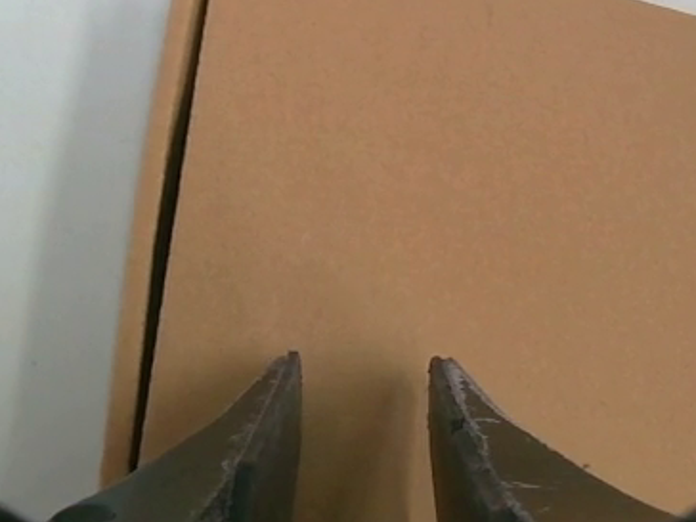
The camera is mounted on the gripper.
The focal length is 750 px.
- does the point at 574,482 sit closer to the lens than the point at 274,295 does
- yes
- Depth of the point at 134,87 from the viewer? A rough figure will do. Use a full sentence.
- The camera is separated from the point at 134,87 by 242 millimetres.
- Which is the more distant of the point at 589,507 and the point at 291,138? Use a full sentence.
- Of the pair the point at 589,507 and the point at 291,138, the one farther out is the point at 291,138.
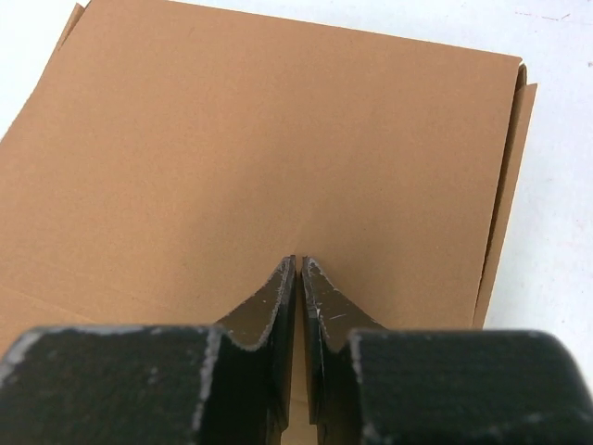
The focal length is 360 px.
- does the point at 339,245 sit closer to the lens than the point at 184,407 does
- no
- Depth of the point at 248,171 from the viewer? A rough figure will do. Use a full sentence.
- The camera is separated from the point at 248,171 by 177 millimetres.
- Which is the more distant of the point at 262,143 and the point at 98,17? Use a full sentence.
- Of the pair the point at 262,143 and the point at 98,17, the one farther out is the point at 98,17.
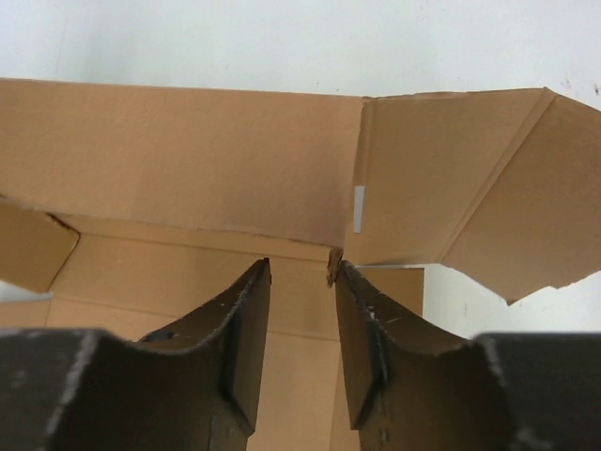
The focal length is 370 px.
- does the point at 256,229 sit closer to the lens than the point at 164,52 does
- yes
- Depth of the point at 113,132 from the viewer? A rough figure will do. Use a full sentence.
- The camera is separated from the point at 113,132 by 137 millimetres.
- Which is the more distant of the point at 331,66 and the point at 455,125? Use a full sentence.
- Of the pair the point at 331,66 and the point at 455,125, the one farther out is the point at 331,66.
